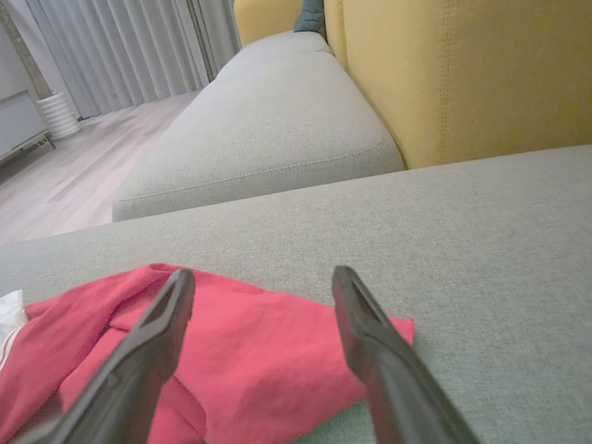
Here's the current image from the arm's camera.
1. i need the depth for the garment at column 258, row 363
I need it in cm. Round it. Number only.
17
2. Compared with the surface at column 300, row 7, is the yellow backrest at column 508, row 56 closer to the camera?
Yes
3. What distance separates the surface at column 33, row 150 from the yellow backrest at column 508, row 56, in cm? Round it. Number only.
363
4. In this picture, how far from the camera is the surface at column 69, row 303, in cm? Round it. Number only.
20
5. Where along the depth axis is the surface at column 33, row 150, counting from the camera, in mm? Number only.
2903
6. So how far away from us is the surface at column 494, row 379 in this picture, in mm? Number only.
184
